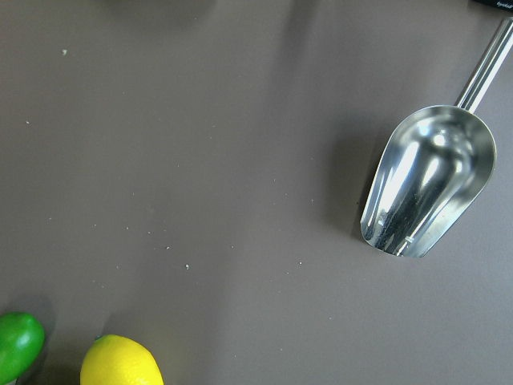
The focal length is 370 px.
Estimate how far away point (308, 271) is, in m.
0.374
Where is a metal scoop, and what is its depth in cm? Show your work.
Pixel: (425, 180)
Opposite edges: (417, 111), (491, 175)
Size in the image = sqrt((491 - 417)^2 + (175 - 111)^2) = 98 px
Actual size: about 8.9 cm
Depth = focal length * actual size / size in the image = 370 * 8.9 / 98 = 33.6 cm
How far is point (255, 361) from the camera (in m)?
0.370
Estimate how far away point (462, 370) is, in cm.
36.8
